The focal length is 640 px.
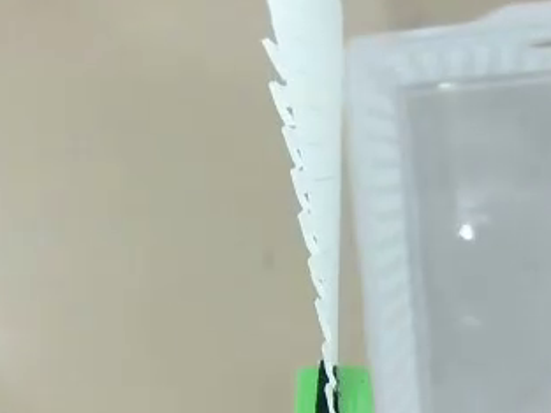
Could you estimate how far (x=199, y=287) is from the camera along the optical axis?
1.218 feet

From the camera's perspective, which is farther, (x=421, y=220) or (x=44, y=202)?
(x=44, y=202)

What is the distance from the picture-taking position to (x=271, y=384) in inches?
14.15

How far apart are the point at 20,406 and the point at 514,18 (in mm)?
404

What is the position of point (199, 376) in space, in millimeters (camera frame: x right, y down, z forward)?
(-47, 102, 374)

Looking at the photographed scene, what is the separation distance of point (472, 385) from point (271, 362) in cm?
11.4

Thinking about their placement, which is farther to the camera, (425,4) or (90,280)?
(90,280)

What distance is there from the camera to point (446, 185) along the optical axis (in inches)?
12.62

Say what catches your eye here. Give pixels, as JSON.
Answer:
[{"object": "paper", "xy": [310, 130]}]

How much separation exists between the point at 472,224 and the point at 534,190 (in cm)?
3.6

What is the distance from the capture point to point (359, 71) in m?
0.266

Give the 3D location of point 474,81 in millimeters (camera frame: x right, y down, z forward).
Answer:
(100, -65, 312)

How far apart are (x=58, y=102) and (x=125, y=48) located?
60mm

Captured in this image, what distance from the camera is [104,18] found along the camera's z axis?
38.7 centimetres

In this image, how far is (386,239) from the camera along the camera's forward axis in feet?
0.941

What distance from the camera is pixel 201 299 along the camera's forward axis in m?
0.371

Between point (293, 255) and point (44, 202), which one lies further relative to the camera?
point (44, 202)

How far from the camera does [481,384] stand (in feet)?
1.041
